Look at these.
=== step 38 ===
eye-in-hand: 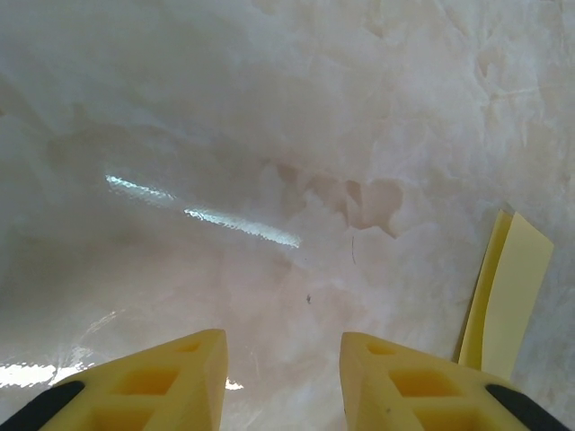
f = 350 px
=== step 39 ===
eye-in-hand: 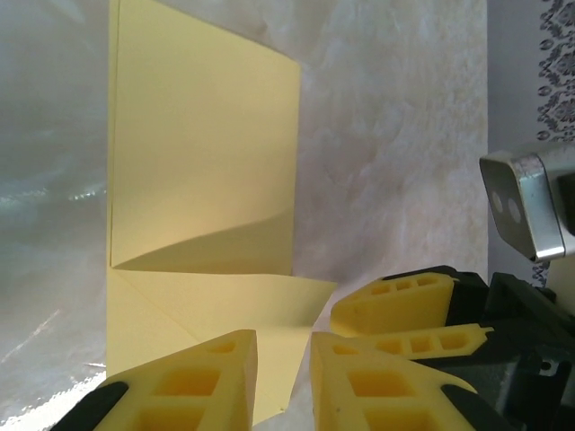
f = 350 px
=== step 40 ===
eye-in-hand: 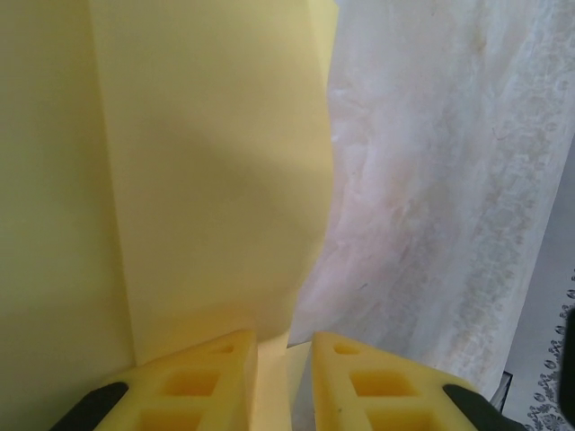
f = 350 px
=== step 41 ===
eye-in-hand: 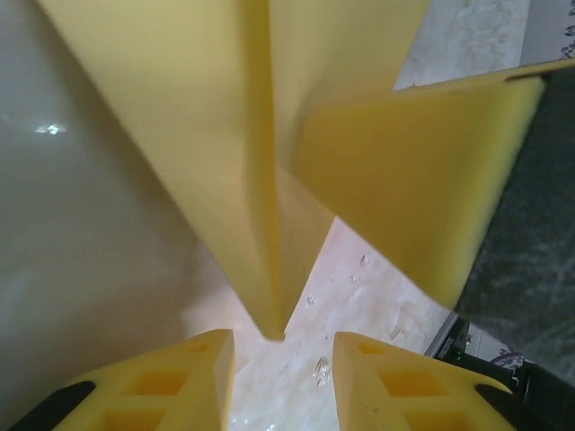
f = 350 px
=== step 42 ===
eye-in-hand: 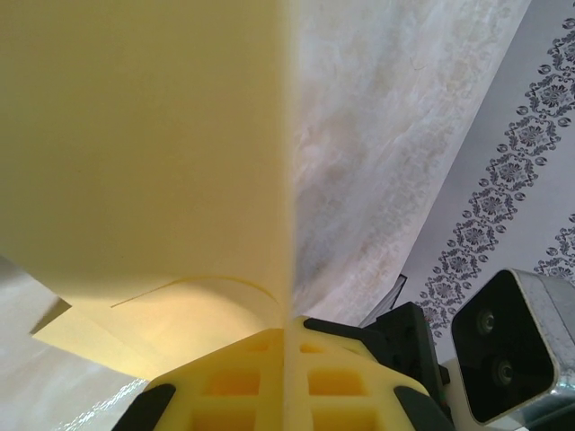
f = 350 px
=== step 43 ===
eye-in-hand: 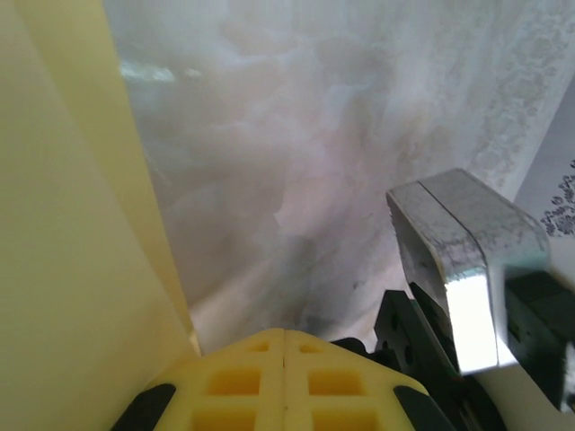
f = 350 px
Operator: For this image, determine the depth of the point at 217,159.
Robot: 8.3 centimetres
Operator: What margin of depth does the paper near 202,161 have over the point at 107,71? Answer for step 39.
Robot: 3.0 centimetres
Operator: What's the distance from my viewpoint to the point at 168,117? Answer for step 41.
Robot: 6.3 centimetres
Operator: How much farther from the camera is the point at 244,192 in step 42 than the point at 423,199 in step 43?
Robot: 3.2 centimetres
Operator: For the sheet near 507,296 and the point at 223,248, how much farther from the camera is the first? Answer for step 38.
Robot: 12.9 centimetres
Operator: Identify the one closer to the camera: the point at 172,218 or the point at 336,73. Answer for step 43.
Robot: the point at 172,218
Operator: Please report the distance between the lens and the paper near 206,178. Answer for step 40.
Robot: 7.1 centimetres
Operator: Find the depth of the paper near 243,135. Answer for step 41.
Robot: 6.7 centimetres
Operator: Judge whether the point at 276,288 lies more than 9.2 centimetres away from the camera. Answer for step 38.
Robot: yes
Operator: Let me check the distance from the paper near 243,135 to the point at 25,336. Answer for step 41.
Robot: 5.6 centimetres
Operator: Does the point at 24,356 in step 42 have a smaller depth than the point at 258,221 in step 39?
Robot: yes
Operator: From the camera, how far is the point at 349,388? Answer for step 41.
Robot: 7.4 centimetres
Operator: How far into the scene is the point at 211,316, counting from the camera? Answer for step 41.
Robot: 10.3 centimetres
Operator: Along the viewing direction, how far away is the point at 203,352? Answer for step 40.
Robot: 7.6 centimetres
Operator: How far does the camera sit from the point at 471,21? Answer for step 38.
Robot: 18.8 centimetres
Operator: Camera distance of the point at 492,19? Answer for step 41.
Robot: 30.2 centimetres
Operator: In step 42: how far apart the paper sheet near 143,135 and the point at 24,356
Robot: 6.5 centimetres
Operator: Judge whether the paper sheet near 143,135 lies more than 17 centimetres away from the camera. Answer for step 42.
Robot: no
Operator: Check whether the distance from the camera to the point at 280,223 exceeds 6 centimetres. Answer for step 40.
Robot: yes
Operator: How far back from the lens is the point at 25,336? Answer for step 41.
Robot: 6.6 centimetres
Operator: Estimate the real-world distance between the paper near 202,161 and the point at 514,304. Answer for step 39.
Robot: 13.7 centimetres
